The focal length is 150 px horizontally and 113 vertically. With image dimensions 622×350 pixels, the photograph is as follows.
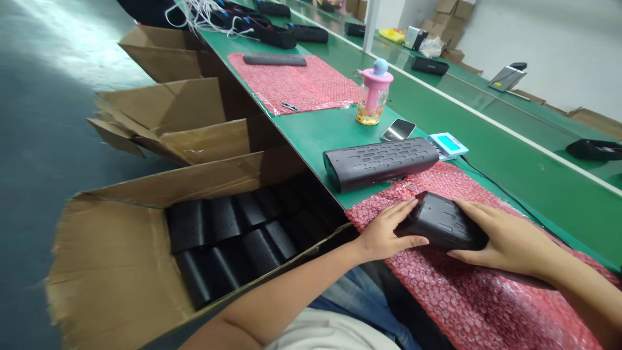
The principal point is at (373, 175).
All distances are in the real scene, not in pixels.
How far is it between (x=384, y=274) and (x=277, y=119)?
0.563 meters

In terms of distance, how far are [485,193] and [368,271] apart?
36.7 cm

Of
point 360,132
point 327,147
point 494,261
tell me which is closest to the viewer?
point 494,261

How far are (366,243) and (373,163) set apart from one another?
0.162m

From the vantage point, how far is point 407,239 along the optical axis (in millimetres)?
218

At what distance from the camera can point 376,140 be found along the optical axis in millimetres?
445

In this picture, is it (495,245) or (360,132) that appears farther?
(360,132)

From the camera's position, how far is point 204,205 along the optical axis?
63.1 cm

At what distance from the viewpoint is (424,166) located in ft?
1.040

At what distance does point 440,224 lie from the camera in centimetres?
21.4

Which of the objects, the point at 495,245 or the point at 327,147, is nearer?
the point at 495,245

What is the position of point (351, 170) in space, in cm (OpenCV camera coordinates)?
(-3.6, -1.0, 24.8)

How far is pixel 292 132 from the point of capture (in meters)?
0.406

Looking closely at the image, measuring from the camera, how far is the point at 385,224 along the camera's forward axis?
0.230 m

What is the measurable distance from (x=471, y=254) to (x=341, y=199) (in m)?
0.233

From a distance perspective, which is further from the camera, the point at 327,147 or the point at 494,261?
the point at 327,147

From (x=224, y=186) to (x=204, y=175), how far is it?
0.564 ft

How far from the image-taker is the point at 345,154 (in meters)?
0.263

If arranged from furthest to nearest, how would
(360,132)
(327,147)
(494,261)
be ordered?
1. (360,132)
2. (327,147)
3. (494,261)

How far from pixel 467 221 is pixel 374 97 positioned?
0.420 m

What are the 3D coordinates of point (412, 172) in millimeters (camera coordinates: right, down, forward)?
(78, -7, 313)

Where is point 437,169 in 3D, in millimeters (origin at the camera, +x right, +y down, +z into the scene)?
(167, -18, 406)

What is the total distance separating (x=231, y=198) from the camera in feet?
2.289
